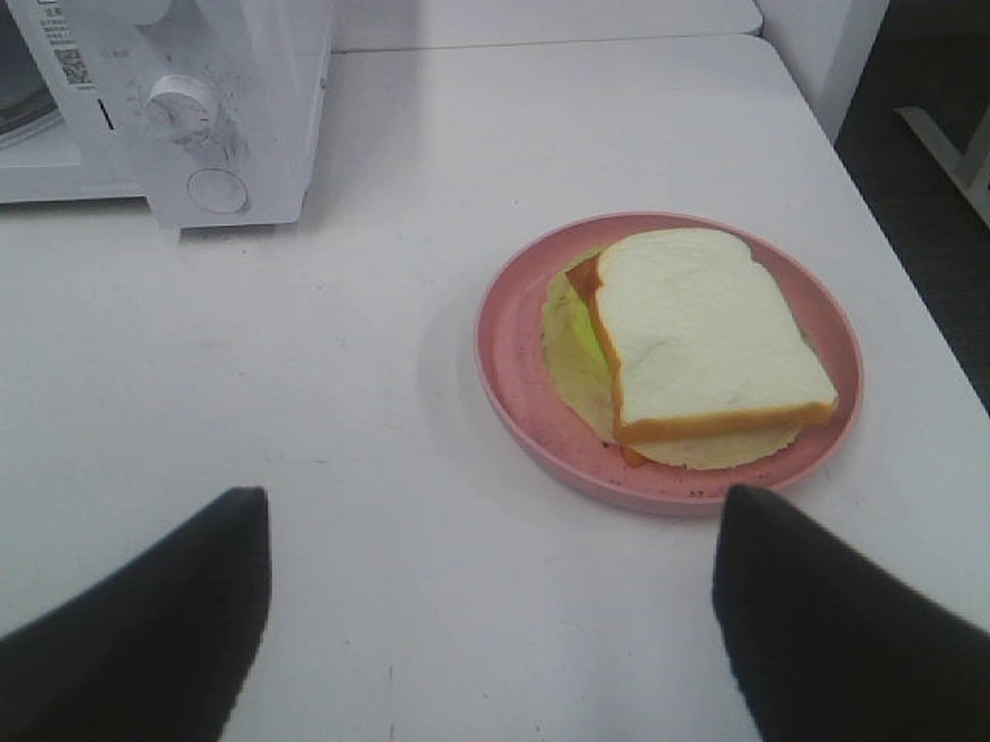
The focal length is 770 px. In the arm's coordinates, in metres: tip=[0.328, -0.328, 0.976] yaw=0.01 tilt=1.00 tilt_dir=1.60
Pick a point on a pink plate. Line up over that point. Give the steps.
Pink plate: pixel (545, 425)
Going straight down, the gripper lands: below the image
Gap right in the image ≈ 0.029 m
Gap up in the image ≈ 0.169 m
Image right, in the arm's axes = (cos(yaw), sin(yaw)) = (cos(0.01), sin(0.01)) = (1.000, 0.010)
Image up, in the arm's axes = (-sin(yaw), cos(yaw)) = (-0.010, 1.000)
Move = gap right × image right + gap up × image up = 0.029 × (1.000, 0.010) + 0.169 × (-0.010, 1.000) = (0.027, 0.169) m
New position = tip + move = (0.328, -0.328) + (0.027, 0.169) = (0.355, -0.159) m
Length of the move = √(0.027² + 0.169²) = 0.171 m
Lined up before the move (within 0.02 m)? 0.171 ≥ 0.02, so no
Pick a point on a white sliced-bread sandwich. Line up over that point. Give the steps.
White sliced-bread sandwich: pixel (709, 356)
Going straight down, the gripper lands: below the image
Gap right in the image ≈ 0.112 m
Gap up in the image ≈ 0.183 m
Image right, in the arm's axes = (cos(yaw), sin(yaw)) = (cos(0.01), sin(0.01)) = (1.000, 0.010)
Image up, in the arm's axes = (-sin(yaw), cos(yaw)) = (-0.010, 1.000)
Move = gap right × image right + gap up × image up = 0.112 × (1.000, 0.010) + 0.183 × (-0.010, 1.000) = (0.110, 0.184) m
New position = tip + move = (0.328, -0.328) + (0.110, 0.184) = (0.438, -0.144) m
Length of the move = √(0.110² + 0.184²) = 0.214 m
Lined up before the move (within 0.02 m)? 0.214 ≥ 0.02, so no
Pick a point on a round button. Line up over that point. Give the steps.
Round button: pixel (218, 192)
Going straight down, the gripper lands: below the image
Gap right in the image ≈ -0.172 m
Gap up in the image ≈ 0.326 m
Image right, in the arm's axes = (cos(yaw), sin(yaw)) = (cos(0.01), sin(0.01)) = (1.000, 0.010)
Image up, in the arm's axes = (-sin(yaw), cos(yaw)) = (-0.010, 1.000)
Move = gap right × image right + gap up × image up = -0.172 × (1.000, 0.010) + 0.326 × (-0.010, 1.000) = (-0.175, 0.324) m
New position = tip + move = (0.328, -0.328) + (-0.175, 0.324) = (0.153, -0.004) m
Length of the move = √((-0.175)² + 0.324²) = 0.368 m
Lined up before the move (within 0.02 m)? 0.368 ≥ 0.02, so no
